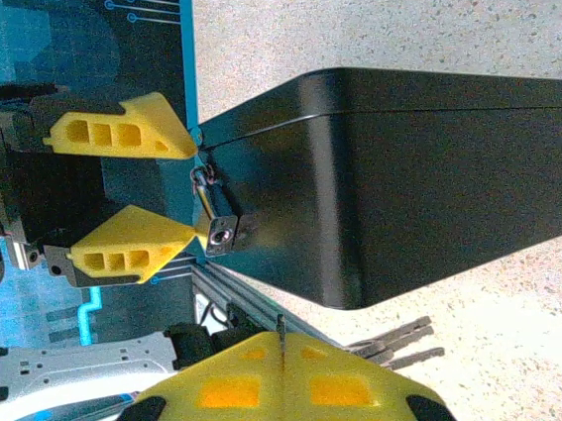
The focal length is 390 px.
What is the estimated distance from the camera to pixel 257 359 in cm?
7.7

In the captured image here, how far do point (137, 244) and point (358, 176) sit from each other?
0.126 m

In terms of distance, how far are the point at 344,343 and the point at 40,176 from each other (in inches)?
13.31

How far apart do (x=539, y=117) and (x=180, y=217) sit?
0.749m

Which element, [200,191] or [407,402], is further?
[200,191]

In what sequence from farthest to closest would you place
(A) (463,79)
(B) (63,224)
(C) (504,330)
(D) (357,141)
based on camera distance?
1. (C) (504,330)
2. (B) (63,224)
3. (A) (463,79)
4. (D) (357,141)

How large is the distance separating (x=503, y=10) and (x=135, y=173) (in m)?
0.705

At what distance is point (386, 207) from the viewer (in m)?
0.144

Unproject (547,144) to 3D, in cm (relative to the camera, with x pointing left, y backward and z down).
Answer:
(-14.0, -20.2, -3.5)

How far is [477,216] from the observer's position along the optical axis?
0.173m

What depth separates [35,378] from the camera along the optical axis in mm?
418

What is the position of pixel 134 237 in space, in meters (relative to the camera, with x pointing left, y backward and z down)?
(0.080, -0.210, 0.015)

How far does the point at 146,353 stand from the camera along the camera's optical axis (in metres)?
0.504

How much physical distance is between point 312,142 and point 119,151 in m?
0.098

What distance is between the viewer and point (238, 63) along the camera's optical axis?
22.50 inches

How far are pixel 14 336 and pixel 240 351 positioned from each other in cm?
81.9

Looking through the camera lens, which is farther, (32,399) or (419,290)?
(32,399)

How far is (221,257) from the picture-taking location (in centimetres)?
23.0

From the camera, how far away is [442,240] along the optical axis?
0.526ft

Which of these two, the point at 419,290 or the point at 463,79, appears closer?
the point at 463,79

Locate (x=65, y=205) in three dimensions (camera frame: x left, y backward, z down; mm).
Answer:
(122, -219, -3)

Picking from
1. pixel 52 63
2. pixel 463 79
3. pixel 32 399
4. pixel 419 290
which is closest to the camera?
pixel 463 79

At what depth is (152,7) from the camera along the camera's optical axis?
2.515 feet
